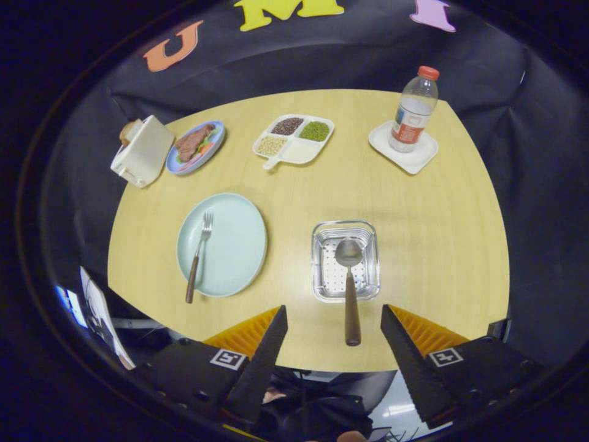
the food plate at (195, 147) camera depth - 47.3 centimetres
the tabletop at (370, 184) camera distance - 34.1 centimetres
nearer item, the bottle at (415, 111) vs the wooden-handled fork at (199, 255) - the bottle
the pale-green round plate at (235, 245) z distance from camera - 35.3 centimetres
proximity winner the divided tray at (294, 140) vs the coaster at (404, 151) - the coaster
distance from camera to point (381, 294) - 26.9 centimetres
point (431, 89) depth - 17.4 centimetres
